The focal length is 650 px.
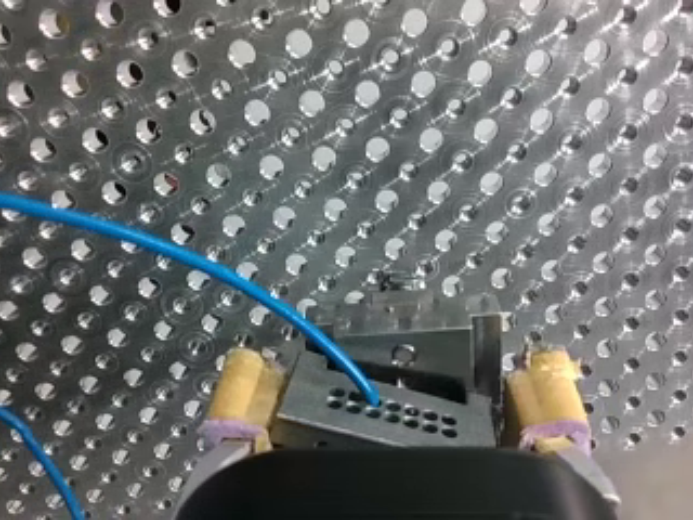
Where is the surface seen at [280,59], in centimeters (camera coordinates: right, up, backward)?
(-2.3, 6.9, -22.9)

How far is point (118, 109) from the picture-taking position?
238 mm

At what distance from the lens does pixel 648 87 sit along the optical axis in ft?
0.74

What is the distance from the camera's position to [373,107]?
0.23m

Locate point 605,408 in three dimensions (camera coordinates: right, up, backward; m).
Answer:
(0.114, -0.065, -0.279)

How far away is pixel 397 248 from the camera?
25.4 centimetres

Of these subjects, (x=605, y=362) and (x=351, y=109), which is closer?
(x=351, y=109)

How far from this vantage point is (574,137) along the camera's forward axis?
0.23 metres

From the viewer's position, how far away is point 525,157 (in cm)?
23.8

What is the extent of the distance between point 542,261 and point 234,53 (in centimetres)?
13.8

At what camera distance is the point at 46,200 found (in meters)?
0.25

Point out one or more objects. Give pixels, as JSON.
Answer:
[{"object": "grey block connector", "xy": [362, 417]}]

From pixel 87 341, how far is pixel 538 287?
18.6cm

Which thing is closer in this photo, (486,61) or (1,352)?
(486,61)

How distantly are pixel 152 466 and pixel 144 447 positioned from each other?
11 millimetres

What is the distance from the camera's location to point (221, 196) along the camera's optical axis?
0.25 meters

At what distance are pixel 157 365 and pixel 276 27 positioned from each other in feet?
0.48
